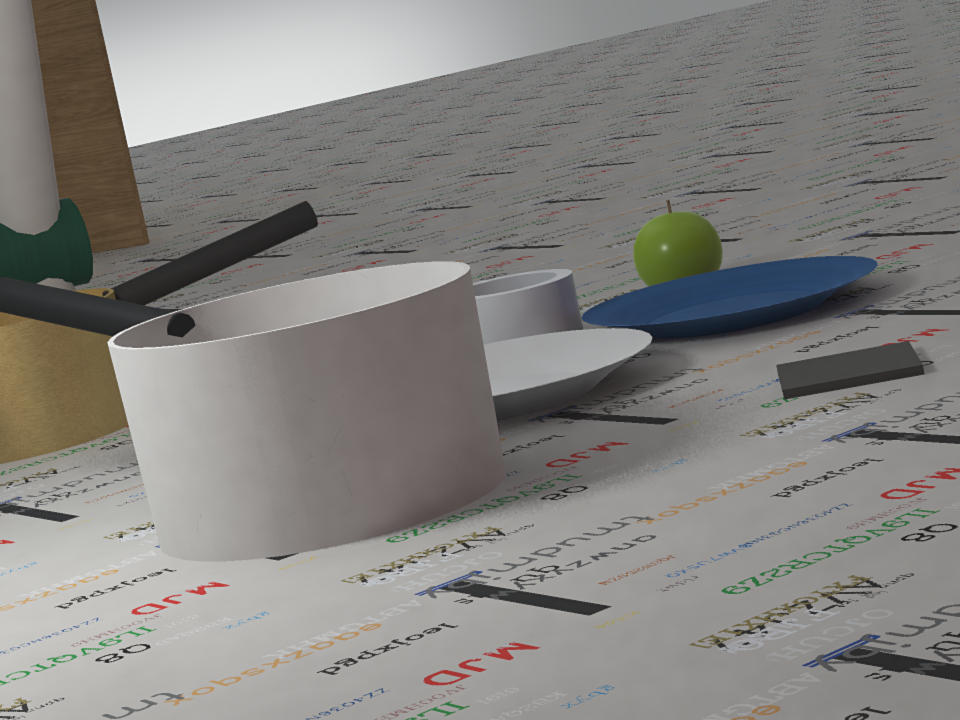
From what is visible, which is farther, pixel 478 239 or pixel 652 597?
pixel 478 239

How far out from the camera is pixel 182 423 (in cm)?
120.6

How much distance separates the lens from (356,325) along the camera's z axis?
1.186 metres

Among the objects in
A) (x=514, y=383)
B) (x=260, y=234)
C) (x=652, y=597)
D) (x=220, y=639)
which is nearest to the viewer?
(x=652, y=597)

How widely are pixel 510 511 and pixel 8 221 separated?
2.764 ft

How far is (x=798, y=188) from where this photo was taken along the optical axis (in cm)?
233.7

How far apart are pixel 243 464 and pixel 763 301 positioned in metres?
0.578

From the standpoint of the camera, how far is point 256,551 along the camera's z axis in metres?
1.205

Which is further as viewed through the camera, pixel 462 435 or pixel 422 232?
pixel 422 232

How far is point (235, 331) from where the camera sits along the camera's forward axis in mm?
1365

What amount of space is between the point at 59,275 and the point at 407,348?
79.9cm

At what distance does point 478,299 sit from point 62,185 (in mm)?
1686

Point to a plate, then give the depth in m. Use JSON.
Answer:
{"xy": [731, 297], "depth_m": 1.713}

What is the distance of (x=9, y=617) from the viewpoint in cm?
118.7

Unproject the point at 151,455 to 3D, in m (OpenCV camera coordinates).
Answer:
(-0.172, 0.050, 1.235)

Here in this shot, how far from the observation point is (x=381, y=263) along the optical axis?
241.9 centimetres

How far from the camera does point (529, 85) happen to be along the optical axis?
5.387m

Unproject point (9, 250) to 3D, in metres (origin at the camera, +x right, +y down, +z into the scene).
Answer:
(-0.382, -0.089, 1.909)
